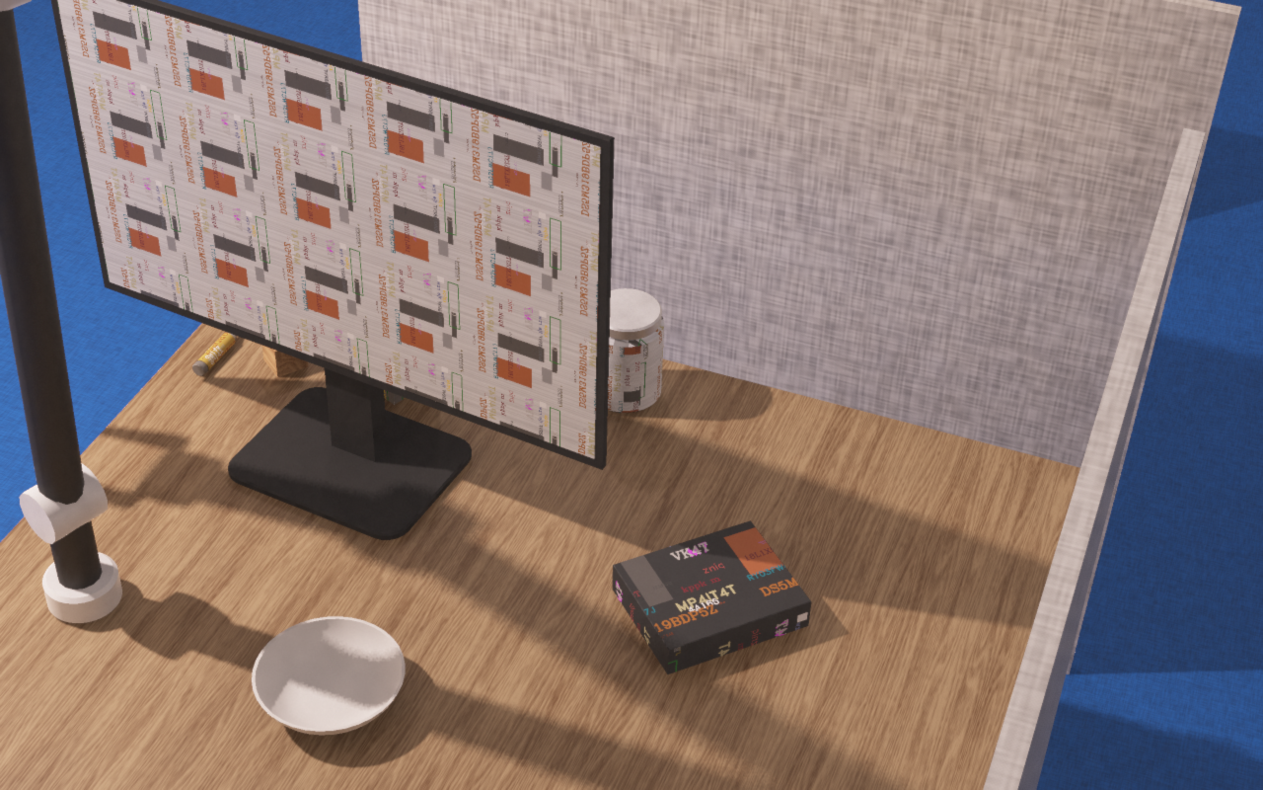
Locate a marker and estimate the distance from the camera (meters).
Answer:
(213, 354), 2.150 meters

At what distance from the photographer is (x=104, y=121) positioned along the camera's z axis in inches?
74.80

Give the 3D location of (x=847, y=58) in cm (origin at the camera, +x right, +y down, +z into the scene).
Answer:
(24.9, -38.9, 220.9)

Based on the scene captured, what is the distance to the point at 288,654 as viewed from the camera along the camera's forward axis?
5.922ft

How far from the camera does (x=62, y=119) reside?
370.0cm

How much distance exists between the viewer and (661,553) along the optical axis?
1.90 m

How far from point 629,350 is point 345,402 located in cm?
30.6

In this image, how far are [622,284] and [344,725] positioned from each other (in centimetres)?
93.8

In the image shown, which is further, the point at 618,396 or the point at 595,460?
the point at 618,396

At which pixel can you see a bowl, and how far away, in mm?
(329, 674), 1805 mm

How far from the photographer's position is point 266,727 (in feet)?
5.77

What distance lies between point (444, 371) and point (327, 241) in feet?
0.56

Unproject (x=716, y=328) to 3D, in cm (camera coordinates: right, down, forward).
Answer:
(11.3, -8.8, 252.4)

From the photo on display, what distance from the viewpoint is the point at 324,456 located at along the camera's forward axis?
6.663 ft

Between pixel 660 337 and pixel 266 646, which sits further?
pixel 660 337

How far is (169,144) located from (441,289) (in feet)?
1.04

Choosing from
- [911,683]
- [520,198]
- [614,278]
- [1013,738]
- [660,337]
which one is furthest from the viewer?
[614,278]

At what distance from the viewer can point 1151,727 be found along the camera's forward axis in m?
2.60

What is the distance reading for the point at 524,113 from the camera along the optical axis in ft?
5.39
